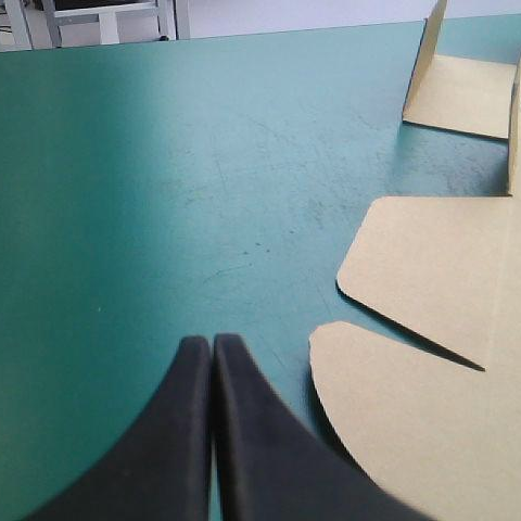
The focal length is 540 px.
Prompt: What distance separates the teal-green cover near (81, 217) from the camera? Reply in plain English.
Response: The teal-green cover near (81, 217) sits 44.3 centimeters from the camera.

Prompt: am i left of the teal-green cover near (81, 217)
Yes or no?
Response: no

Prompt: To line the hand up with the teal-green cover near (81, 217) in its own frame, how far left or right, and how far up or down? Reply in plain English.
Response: The sideways and vertical offset from the gripper's axis to the teal-green cover near (81, 217) is 10.2 centimeters left and 7.3 centimeters down.

